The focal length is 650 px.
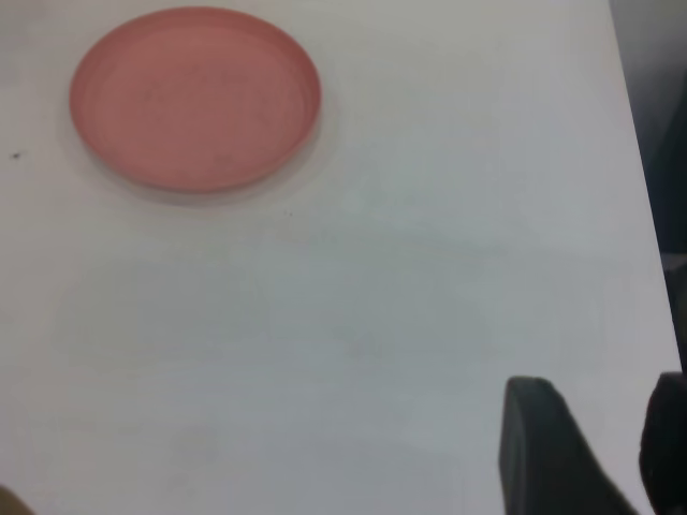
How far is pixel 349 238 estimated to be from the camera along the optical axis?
1.644ft

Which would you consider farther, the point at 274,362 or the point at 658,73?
the point at 658,73

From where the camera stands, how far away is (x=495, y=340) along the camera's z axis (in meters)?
0.468

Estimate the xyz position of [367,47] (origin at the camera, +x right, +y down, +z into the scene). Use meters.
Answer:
(0.028, -0.201, 0.611)

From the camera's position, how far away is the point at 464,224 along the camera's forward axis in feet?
1.697

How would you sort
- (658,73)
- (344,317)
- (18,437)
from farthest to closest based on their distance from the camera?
1. (658,73)
2. (344,317)
3. (18,437)

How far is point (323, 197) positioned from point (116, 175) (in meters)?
0.162

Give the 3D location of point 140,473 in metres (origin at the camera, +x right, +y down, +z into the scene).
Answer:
(-0.121, 0.129, 0.402)

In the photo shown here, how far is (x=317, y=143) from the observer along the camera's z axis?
54.7 cm

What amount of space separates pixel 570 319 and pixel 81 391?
0.343 metres

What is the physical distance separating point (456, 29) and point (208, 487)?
1.548 feet

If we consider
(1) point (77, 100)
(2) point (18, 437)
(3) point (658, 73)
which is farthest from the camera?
(3) point (658, 73)

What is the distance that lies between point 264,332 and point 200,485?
0.355 ft

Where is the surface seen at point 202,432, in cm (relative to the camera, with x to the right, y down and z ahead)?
(-8.6, 10.8, 41.7)

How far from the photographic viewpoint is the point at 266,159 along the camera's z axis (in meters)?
0.529

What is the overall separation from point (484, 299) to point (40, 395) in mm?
311

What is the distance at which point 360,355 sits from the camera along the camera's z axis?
1.485 ft

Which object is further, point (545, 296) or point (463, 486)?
point (545, 296)

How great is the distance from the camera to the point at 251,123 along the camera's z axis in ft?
1.791

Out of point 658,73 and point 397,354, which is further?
point 658,73

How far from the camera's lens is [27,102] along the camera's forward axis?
1.777ft

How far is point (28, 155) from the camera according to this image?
51.5cm

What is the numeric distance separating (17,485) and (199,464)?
4.18 inches
